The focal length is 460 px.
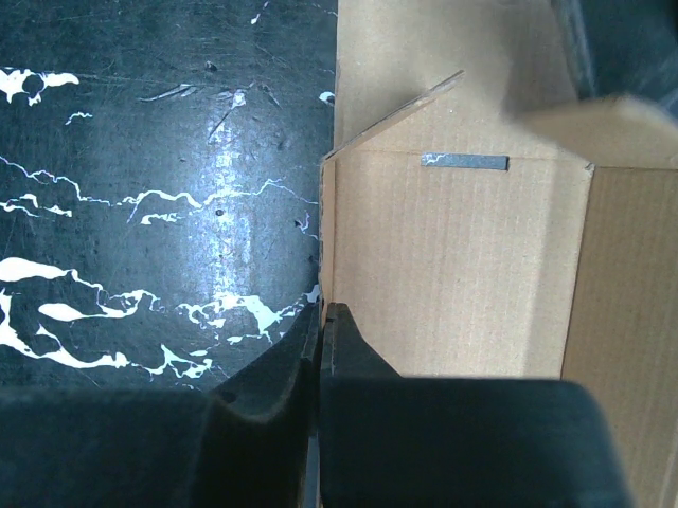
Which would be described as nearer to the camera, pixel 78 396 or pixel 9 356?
pixel 78 396

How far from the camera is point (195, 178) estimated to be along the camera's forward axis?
15.7cm

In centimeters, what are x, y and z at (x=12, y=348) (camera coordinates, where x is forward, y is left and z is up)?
(17.1, 12.1, -3.5)

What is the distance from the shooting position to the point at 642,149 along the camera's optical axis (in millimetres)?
126

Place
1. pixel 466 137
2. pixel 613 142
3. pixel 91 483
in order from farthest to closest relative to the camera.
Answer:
pixel 466 137 → pixel 613 142 → pixel 91 483

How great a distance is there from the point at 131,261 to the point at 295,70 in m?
0.087

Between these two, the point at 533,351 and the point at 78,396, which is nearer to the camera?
the point at 78,396

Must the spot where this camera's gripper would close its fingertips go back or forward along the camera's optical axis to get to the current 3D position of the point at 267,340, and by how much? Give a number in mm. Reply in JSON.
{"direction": "forward", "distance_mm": 20}

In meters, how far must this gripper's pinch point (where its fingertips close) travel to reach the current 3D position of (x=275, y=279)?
0.026

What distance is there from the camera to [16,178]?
158 mm

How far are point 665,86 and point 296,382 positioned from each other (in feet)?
0.374

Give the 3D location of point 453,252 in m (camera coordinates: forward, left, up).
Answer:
(0.161, -0.040, 0.001)

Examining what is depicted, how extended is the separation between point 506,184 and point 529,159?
0.011 meters

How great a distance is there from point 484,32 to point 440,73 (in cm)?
1.9

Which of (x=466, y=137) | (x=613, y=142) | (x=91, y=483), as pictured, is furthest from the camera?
(x=466, y=137)

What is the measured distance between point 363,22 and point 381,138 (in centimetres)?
3.7

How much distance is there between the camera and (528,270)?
0.530 ft

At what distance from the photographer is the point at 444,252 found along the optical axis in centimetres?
16.1

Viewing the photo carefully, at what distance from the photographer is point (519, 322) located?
0.543ft

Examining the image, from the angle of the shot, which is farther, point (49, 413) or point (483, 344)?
point (483, 344)

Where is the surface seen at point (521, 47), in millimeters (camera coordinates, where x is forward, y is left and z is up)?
(146, -59, 67)

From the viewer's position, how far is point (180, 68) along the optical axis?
15.0cm

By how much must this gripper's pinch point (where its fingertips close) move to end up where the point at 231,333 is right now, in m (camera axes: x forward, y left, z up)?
(0.020, 0.035, -0.010)

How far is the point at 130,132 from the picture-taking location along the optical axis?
154mm

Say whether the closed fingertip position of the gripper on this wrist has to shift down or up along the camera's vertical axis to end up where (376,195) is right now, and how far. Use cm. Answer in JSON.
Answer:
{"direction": "up", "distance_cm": 3.9}

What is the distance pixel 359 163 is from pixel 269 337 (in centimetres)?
7.1

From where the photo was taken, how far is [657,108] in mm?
117
